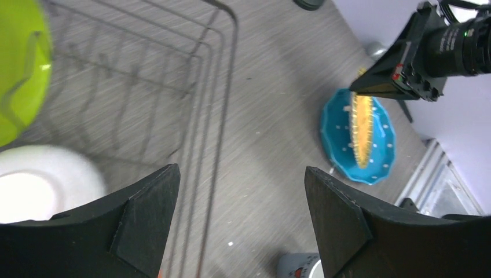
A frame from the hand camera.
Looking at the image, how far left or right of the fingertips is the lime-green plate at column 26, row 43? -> 0.204 meters left
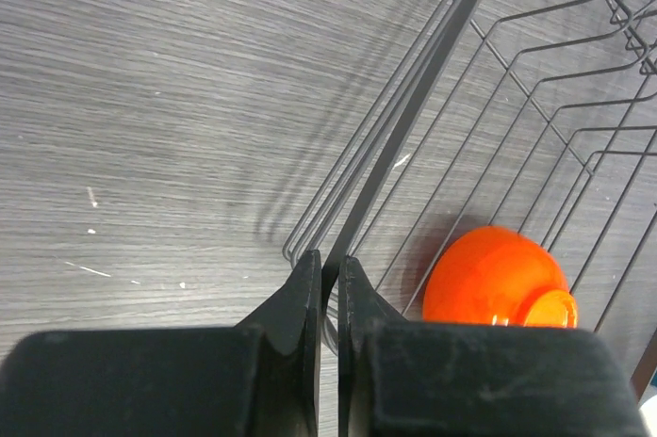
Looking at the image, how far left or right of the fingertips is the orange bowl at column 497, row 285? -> 0.103 meters right
